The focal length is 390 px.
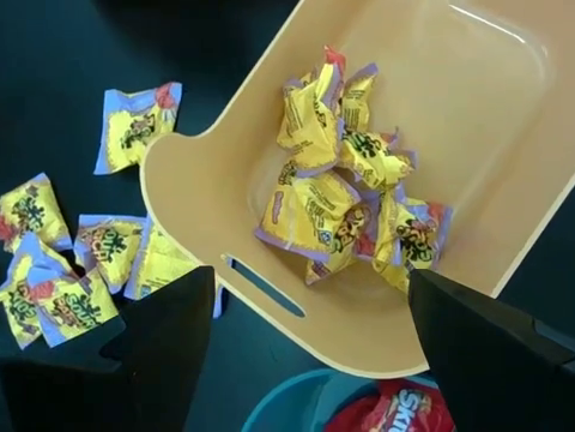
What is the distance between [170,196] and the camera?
221 millimetres

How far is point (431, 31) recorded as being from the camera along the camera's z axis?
30.8 cm

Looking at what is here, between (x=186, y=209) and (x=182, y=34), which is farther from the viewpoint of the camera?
(x=182, y=34)

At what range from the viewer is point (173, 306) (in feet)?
0.251

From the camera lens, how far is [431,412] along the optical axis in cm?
25.9

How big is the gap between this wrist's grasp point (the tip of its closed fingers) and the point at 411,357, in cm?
10.5

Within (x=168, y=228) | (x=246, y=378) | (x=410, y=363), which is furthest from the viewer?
(x=246, y=378)

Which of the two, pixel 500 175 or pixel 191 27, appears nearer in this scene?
pixel 500 175

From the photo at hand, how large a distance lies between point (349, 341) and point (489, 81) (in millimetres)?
225

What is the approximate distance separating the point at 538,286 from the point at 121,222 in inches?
12.79

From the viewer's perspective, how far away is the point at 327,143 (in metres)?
0.255

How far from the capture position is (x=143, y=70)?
356mm

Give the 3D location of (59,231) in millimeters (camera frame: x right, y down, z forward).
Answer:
(-204, 14, 341)

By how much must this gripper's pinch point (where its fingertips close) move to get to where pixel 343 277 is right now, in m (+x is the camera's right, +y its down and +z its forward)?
(0.034, 0.026, 0.181)

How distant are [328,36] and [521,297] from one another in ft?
0.769

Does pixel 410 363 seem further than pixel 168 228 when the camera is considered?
No

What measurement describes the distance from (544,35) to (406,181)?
143 millimetres

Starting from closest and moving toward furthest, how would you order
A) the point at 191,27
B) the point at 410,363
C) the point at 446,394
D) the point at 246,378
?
the point at 446,394, the point at 410,363, the point at 246,378, the point at 191,27

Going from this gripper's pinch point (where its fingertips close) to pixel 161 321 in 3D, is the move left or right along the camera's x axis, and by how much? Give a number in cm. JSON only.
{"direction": "left", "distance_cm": 3.1}

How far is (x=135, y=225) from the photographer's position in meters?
0.326

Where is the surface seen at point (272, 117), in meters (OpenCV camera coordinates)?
(-0.012, -0.075, 0.297)

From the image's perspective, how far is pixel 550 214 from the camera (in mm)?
167

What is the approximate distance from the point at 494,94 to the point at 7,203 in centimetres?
41.8

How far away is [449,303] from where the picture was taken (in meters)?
0.086

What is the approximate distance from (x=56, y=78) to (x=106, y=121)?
8.8 centimetres

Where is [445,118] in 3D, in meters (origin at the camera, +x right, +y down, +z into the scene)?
(0.120, -0.074, 0.297)

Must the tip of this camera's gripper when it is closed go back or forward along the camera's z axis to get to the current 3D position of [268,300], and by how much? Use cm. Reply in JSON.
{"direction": "forward", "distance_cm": 9.1}
